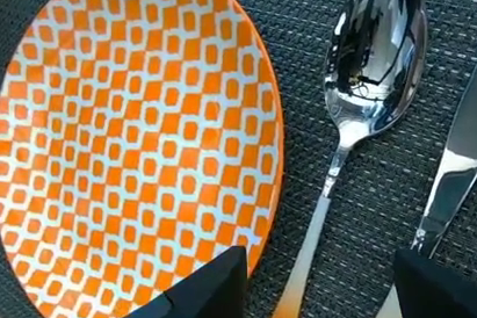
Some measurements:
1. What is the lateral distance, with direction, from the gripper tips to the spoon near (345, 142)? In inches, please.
right by 0.5
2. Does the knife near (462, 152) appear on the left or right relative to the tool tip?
right
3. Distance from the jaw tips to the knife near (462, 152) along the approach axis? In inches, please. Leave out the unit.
1.9
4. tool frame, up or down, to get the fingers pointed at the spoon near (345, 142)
up
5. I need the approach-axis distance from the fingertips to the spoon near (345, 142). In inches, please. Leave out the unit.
2.5
